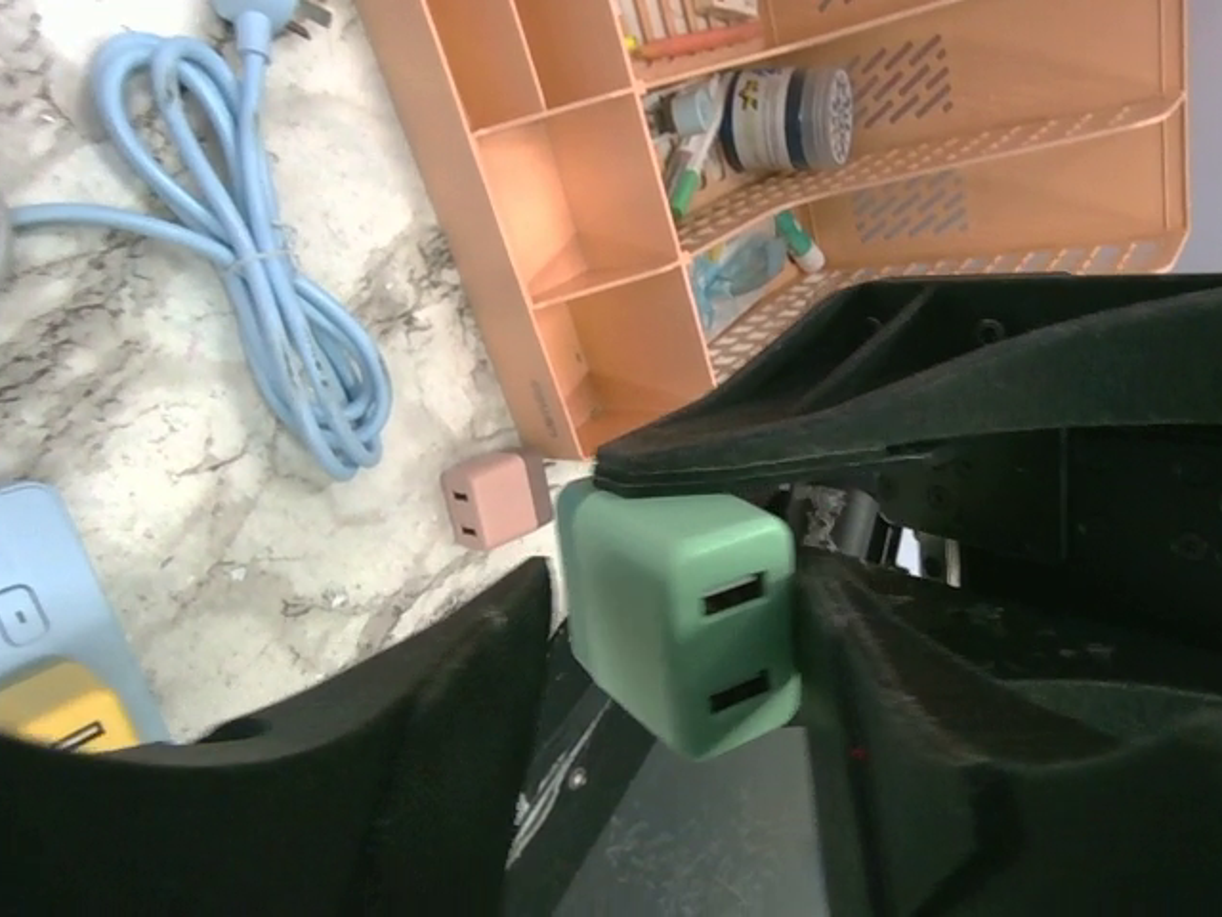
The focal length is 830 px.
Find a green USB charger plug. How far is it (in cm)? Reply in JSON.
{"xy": [678, 612], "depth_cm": 13.2}
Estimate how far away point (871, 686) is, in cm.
8.6
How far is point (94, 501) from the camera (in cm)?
29.1
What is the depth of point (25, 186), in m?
0.27
